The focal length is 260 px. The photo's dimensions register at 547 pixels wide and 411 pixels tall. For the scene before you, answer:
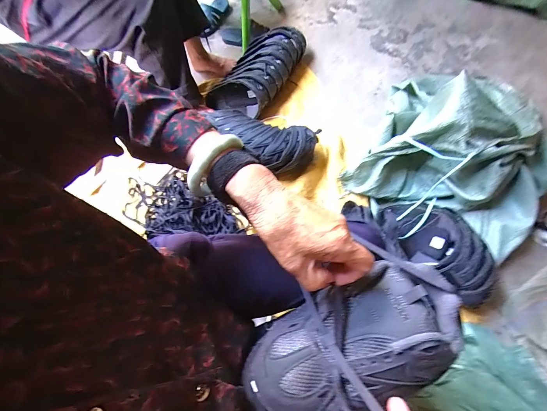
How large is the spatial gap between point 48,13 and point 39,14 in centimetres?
2.2

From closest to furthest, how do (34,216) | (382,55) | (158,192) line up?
(34,216), (158,192), (382,55)

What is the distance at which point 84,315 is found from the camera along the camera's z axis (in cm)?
19.5

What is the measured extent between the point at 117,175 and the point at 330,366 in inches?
35.39

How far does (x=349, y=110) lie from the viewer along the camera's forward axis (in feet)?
3.35

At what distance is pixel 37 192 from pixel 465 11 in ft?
5.41

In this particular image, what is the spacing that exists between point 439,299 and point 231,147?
27.9 cm

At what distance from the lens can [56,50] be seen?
24.1 centimetres

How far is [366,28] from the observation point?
116.4 cm

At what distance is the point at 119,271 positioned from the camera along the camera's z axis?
0.761 feet

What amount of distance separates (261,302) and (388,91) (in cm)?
99.6

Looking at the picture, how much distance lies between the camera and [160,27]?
78.2 centimetres

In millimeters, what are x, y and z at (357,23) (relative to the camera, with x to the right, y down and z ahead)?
(376, -810, 1172)

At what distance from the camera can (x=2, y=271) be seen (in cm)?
15.9

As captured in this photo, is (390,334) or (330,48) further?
(330,48)

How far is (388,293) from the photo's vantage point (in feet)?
0.92

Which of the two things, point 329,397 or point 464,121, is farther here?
point 464,121

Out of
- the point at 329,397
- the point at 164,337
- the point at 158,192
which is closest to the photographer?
the point at 164,337

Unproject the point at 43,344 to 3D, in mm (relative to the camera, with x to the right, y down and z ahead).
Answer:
(-144, 87, 165)

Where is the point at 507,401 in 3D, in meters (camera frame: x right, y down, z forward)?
(0.555, 0.464, 0.624)

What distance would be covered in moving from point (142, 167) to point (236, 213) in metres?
0.38

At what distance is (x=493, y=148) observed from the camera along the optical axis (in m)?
0.65

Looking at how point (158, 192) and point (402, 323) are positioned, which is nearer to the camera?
point (402, 323)
